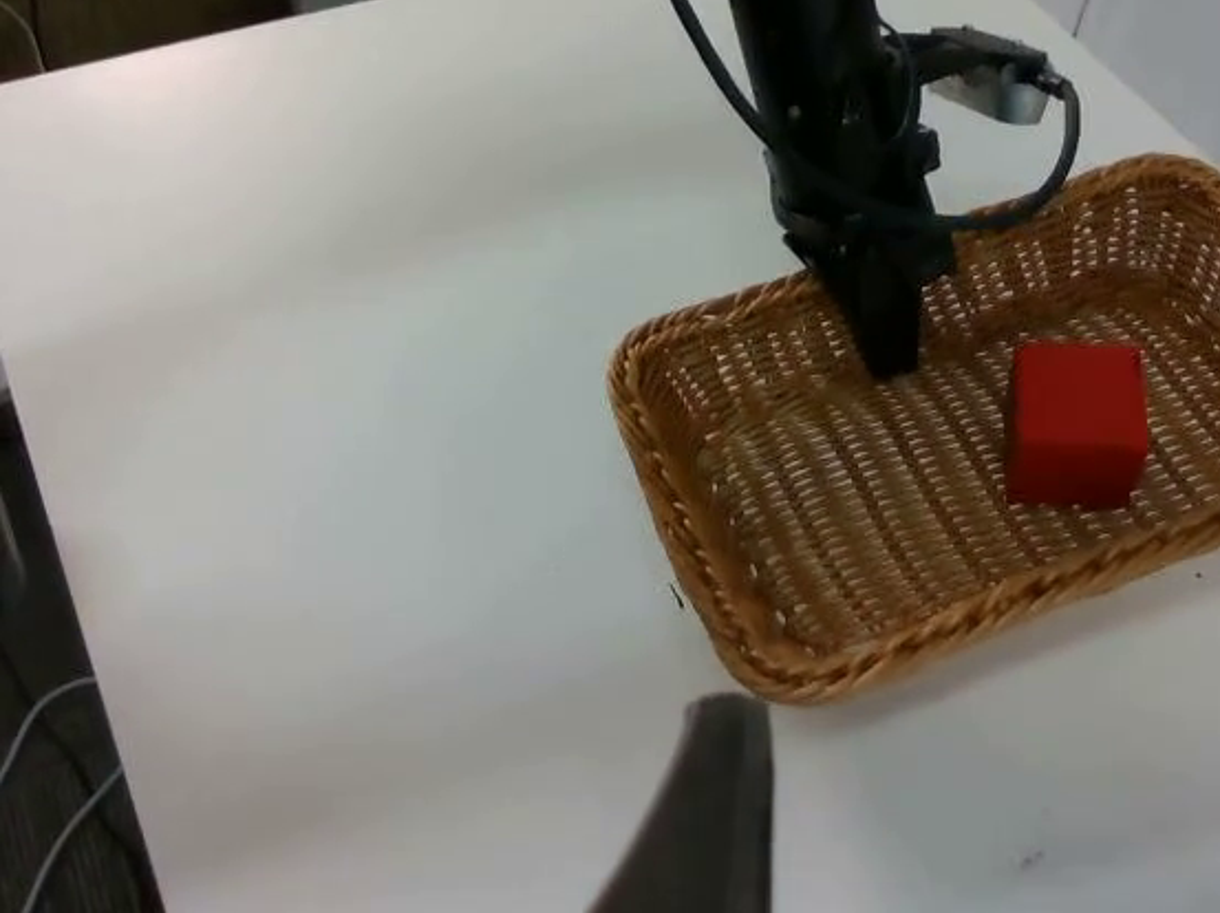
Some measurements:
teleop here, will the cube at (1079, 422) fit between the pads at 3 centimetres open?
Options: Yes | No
No

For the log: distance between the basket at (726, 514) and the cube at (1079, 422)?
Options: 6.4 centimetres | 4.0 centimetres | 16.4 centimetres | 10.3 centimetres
16.4 centimetres

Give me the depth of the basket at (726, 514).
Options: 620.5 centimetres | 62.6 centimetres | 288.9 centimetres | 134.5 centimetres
62.6 centimetres

